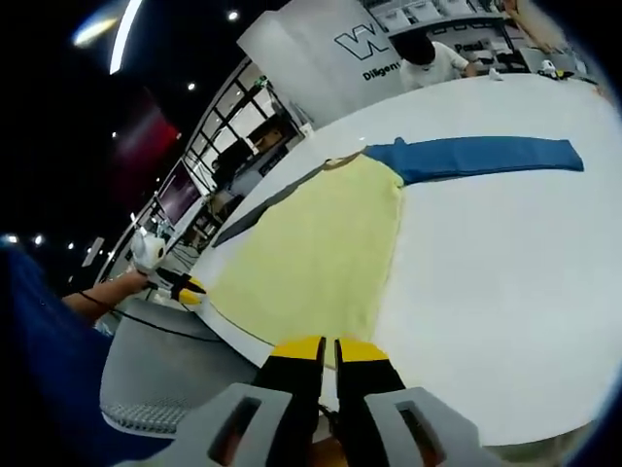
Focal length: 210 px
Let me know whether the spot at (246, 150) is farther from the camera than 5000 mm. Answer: No
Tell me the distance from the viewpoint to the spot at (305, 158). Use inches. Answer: Around 29.7 in
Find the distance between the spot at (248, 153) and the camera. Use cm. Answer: Around 286.4 cm
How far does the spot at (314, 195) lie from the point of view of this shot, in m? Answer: Around 0.428 m
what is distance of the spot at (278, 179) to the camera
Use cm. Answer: Around 74.1 cm
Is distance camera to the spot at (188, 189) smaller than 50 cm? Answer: No
